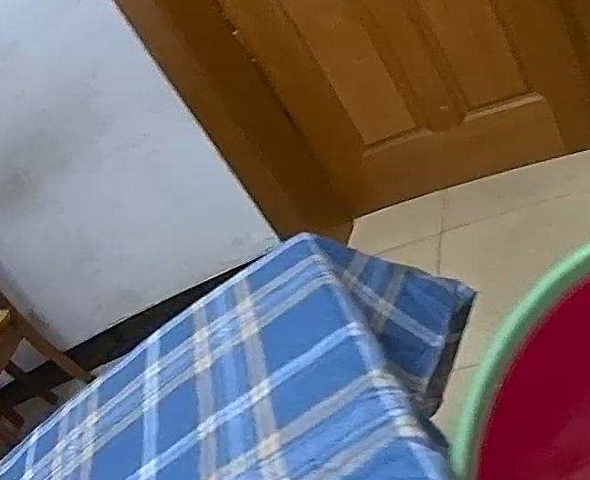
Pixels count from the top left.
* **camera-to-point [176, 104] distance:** 1.37 meters
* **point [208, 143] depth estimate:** 1.42 meters
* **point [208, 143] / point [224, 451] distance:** 1.21 meters
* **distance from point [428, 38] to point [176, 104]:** 0.65 meters
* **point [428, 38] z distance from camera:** 1.35 meters
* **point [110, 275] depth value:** 1.77 meters
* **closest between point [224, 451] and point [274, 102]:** Point [224, 451]
